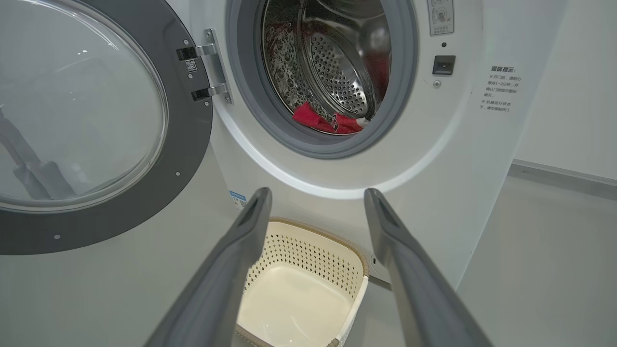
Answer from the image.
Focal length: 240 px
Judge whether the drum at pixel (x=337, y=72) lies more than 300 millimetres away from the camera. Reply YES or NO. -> YES.
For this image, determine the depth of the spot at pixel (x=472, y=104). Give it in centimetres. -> Maybe 24.8 centimetres.
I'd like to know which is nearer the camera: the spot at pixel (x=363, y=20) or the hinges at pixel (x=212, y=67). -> Going with the hinges at pixel (x=212, y=67).
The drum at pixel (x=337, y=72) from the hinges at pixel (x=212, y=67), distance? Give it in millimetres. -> The distance is about 384 millimetres.
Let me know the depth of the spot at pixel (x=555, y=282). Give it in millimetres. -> Roughly 481 millimetres from the viewpoint.
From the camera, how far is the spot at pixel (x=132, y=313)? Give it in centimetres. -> Close to 51.1 centimetres.
